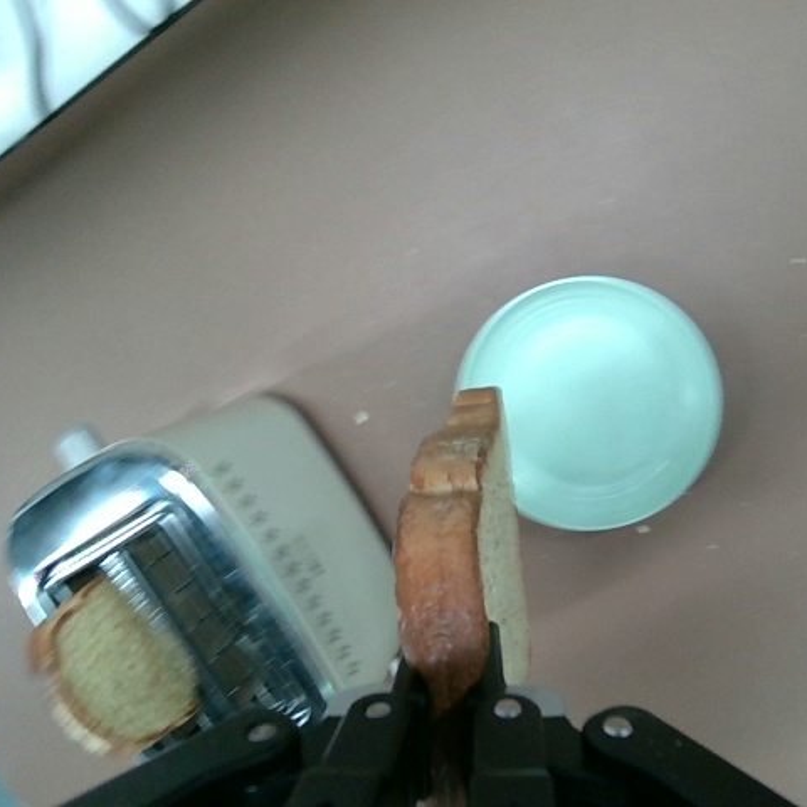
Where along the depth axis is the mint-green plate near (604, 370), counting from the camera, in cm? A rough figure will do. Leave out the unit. 51
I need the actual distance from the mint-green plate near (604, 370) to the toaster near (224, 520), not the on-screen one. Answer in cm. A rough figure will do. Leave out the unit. 29
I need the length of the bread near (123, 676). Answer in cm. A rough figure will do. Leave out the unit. 10
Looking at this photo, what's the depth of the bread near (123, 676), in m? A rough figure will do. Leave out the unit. 0.38
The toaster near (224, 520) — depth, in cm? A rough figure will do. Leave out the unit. 38
